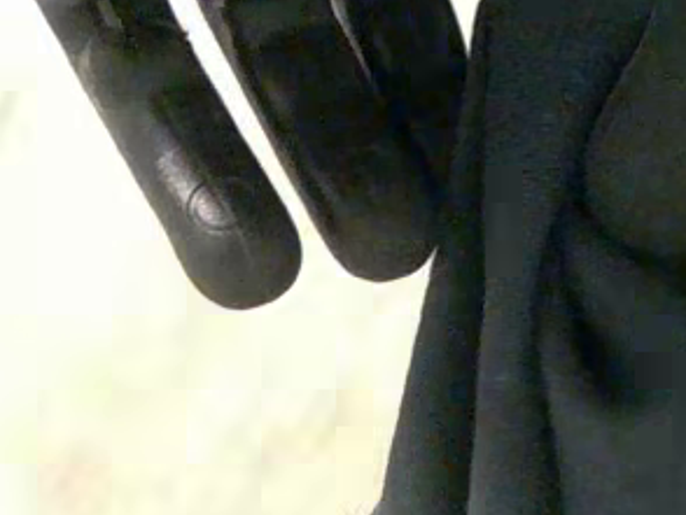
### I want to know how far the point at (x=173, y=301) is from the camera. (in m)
0.515 m

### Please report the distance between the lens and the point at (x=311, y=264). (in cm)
51.9 cm

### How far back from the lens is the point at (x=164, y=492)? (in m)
0.503 m

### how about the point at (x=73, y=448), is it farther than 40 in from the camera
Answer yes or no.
no

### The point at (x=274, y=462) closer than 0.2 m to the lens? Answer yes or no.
no

